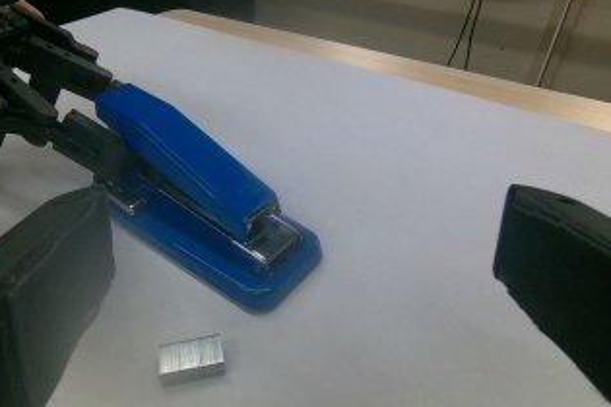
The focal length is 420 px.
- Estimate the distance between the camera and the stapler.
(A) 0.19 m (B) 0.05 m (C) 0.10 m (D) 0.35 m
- (A)
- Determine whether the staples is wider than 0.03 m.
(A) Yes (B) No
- (B)
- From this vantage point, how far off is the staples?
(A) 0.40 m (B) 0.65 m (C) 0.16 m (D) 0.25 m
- (C)
